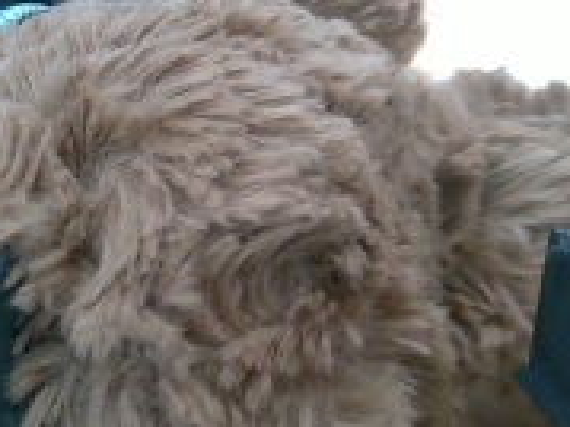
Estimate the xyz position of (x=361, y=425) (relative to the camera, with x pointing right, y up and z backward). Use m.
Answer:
(0.010, -0.027, -0.090)

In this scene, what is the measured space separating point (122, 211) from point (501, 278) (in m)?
0.068

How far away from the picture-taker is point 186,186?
82mm

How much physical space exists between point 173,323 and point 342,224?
24 mm

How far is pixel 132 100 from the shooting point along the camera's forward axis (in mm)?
87

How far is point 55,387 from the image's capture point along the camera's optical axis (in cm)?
8.1

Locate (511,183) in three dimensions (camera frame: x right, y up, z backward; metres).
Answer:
(0.039, 0.005, -0.126)

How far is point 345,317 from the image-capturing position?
8.9 cm

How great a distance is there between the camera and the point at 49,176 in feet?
0.277

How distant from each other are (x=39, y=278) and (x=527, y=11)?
0.306 meters

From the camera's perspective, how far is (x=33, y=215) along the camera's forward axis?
82 millimetres

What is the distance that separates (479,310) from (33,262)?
0.237 ft

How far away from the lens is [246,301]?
8.3 centimetres

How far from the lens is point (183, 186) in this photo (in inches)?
3.25

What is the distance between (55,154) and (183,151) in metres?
0.016

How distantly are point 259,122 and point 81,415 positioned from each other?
42mm

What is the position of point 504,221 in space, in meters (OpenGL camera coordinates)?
(0.038, -0.001, -0.124)

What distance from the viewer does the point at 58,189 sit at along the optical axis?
83 mm
